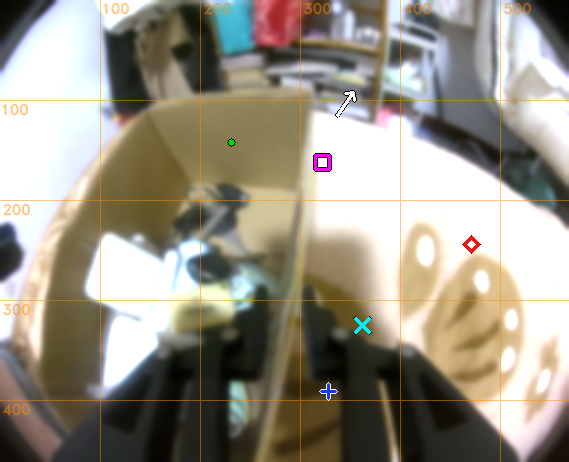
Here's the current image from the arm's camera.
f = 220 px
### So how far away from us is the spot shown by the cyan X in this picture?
154 mm

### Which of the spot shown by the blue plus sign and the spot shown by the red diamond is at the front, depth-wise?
the spot shown by the blue plus sign

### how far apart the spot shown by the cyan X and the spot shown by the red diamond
157 mm

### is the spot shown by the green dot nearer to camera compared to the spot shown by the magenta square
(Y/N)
Y

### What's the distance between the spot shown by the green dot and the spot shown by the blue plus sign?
213 mm

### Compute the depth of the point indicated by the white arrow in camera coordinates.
767 mm

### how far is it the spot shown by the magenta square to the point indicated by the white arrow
791 mm

